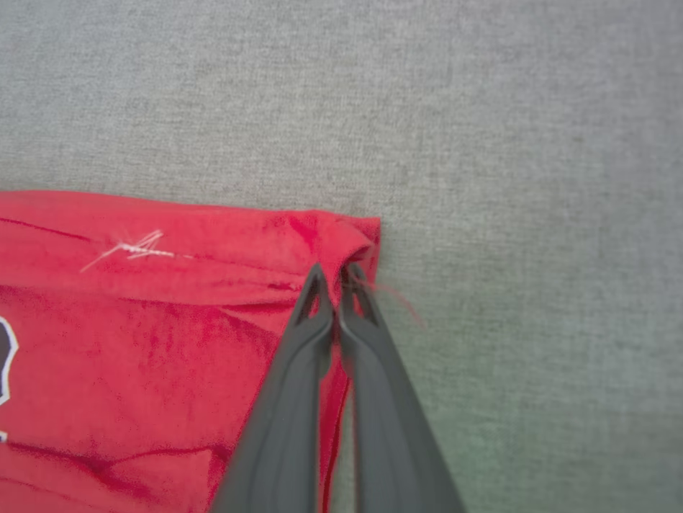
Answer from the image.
Input: How far is the surface at x=2, y=171 from where the picture was taken, in centimetres? Roughly is fine. Digits only.
Output: 16
Input: What's the as-the-crow-flies distance from the surface at x=540, y=460 to the surface at x=513, y=52, in centimetres? Roughly is fine. Digits only.
Output: 15
Input: How far does the camera sit from the surface at x=233, y=59, in centimetres? Roughly is fine. Digits only.
Output: 15
Input: How far is the surface at x=3, y=125 from where the picture was taken, in centimetres? Roughly is fine. Digits only.
Output: 16
Input: whats closer to the camera the surface at x=540, y=460 or the surface at x=513, y=52
Output: surface at x=540, y=460
Input: I want to know how far the surface at x=532, y=461 is from the surface at x=42, y=27. (in centimetres) Roughly is fine. Digits only.
Output: 30
Input: By what amount is the surface at x=42, y=27 deeper than the surface at x=532, y=461, in centimetres? Roughly is fine. Digits only.
Output: 7
